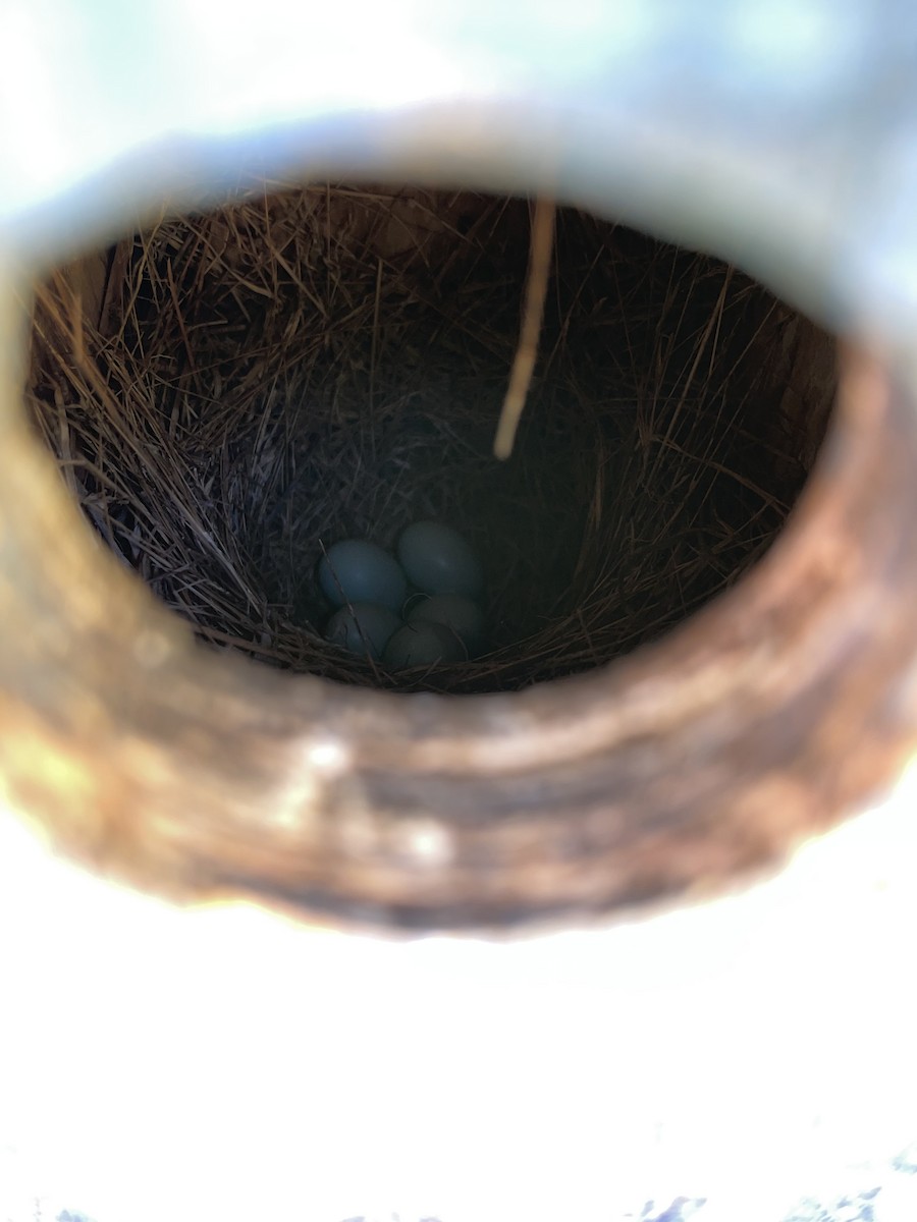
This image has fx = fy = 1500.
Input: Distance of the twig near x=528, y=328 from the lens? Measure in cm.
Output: It's 19.6 cm away.
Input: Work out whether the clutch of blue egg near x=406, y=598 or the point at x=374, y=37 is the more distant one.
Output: I think the clutch of blue egg near x=406, y=598.
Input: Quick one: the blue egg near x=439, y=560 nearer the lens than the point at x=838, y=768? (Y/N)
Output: N.
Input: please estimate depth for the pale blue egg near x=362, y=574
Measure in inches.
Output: I'd estimate 12.9 in.
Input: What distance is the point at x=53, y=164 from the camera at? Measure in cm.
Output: About 17.8 cm from the camera.
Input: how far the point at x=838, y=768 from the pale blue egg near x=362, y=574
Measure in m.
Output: About 0.164 m apart.
